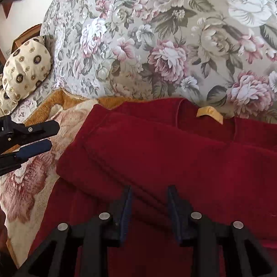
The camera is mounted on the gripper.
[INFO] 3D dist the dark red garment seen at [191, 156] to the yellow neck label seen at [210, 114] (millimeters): 87
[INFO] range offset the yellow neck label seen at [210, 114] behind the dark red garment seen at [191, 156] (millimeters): 48
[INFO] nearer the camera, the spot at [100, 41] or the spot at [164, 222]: spot at [164, 222]
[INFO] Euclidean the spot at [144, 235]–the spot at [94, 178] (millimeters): 82
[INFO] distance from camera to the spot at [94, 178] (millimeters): 148
